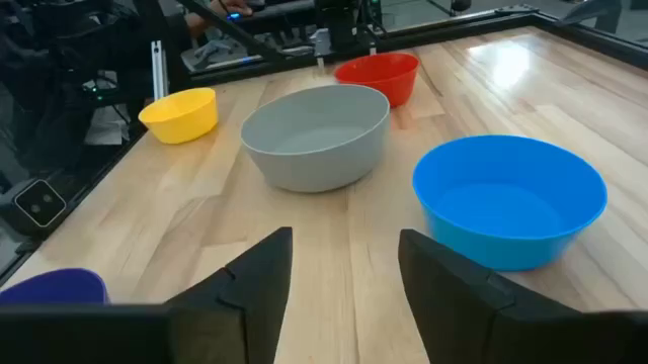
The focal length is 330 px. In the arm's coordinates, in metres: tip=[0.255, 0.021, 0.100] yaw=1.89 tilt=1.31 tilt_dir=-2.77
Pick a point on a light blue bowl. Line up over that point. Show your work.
Light blue bowl: pixel (510, 200)
Going straight down, the gripper lands: below the picture
Gap right in the picture ≈ 0.126 m
Gap up in the picture ≈ 0.132 m
Picture right, in the arm's axes = (cos(yaw), sin(yaw)) = (cos(1.89), sin(1.89)) = (-0.314, 0.949)
Picture up, in the arm's axes = (-sin(yaw), cos(yaw)) = (-0.949, -0.314)
Move = gap right × picture right + gap up × picture up = 0.126 × (-0.314, 0.949) + 0.132 × (-0.949, -0.314) = (-0.165, 0.078) m
New position = tip + move = (0.255, 0.021) + (-0.165, 0.078) = (0.090, 0.099) m
Distance to move = √((-0.165)² + 0.078²) = 0.183 m
Lined up before the move (within 0.02 m)? 0.183 ≥ 0.02, so no
